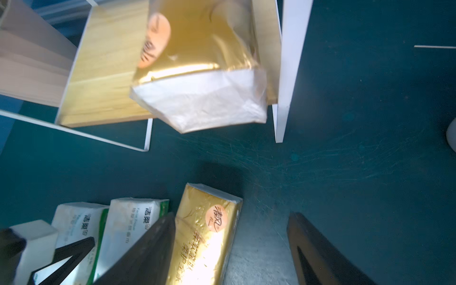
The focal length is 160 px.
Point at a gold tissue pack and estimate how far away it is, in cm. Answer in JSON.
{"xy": [198, 84], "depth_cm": 8.9}
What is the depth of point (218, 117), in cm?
12.5
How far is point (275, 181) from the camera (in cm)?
28.4
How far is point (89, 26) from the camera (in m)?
0.254
